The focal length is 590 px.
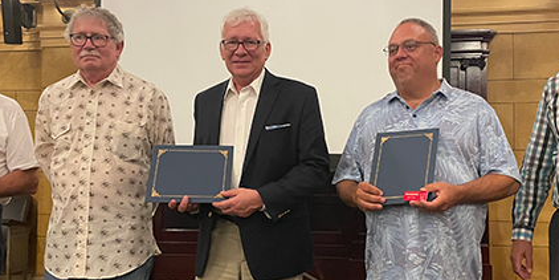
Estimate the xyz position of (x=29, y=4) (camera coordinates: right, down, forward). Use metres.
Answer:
(-2.29, -1.24, 5.55)

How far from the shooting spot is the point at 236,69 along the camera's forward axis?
6.49ft

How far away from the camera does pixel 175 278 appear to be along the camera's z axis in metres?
5.04

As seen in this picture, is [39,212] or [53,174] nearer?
[53,174]

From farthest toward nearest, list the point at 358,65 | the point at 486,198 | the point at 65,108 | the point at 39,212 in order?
the point at 39,212 > the point at 358,65 > the point at 65,108 > the point at 486,198

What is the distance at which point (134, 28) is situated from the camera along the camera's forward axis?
4.36m

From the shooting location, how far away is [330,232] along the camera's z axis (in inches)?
192

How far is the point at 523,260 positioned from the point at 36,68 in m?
4.95

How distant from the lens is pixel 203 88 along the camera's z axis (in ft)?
13.9

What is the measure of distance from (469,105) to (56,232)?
1.42m

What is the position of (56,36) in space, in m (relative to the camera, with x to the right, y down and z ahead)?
(-2.04, -0.94, 5.52)

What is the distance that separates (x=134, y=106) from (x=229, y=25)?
1.45ft

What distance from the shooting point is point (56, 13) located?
5.56 meters

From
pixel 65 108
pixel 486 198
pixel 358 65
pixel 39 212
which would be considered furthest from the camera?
pixel 39 212

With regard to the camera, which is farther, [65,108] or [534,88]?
[534,88]

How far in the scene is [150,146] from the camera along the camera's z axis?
2.12 meters

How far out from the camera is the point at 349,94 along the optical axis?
4.01 metres

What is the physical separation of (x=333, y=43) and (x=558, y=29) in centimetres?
197

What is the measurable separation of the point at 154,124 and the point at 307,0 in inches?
88.7

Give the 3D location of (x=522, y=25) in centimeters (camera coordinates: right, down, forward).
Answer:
(197, -93, 471)

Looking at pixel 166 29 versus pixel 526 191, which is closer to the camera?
pixel 526 191

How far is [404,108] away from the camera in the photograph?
6.33 ft

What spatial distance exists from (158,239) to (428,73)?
3725 millimetres
